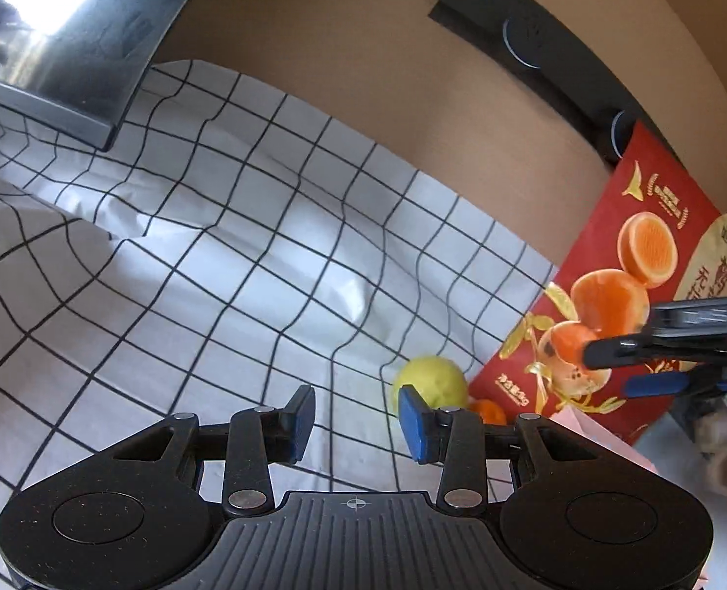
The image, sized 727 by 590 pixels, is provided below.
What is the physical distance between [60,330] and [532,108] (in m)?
0.426

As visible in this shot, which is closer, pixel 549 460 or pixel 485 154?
pixel 549 460

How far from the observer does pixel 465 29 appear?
26.8 cm

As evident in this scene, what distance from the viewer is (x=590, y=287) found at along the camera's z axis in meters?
0.302

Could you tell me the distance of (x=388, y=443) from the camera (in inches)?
9.43

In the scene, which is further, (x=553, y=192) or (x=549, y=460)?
(x=553, y=192)

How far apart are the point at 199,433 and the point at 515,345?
324 millimetres

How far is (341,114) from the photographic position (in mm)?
305

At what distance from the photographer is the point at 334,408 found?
24.1 cm

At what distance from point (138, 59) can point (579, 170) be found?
16.12 inches

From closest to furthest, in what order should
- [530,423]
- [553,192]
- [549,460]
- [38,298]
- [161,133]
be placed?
[549,460] → [530,423] → [38,298] → [161,133] → [553,192]

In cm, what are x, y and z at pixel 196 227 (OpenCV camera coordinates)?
(-12.5, -5.2, 25.3)

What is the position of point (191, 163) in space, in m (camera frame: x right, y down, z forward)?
(-0.139, -0.108, 0.262)

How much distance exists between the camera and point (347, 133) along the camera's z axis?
1.023 feet

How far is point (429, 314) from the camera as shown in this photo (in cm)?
33.4

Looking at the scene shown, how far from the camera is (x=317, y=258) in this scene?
0.925 feet

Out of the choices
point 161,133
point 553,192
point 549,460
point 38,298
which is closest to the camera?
point 549,460

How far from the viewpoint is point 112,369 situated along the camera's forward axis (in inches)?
6.34

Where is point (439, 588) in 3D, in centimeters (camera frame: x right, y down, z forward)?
(1.1, 4.2, 3.9)

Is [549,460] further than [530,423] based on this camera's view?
No

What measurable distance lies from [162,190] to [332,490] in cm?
25.0

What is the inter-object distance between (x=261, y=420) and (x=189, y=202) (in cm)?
22.8

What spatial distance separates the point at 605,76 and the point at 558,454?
39.2cm
